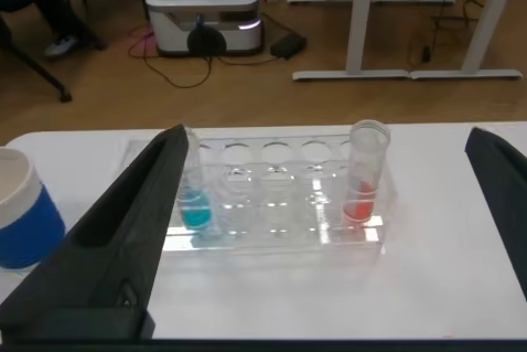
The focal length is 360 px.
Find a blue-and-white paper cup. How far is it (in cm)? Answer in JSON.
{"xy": [8, 223], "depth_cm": 26.8}
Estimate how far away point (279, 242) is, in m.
0.336
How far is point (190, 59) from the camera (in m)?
1.921
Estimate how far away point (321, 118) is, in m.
1.581
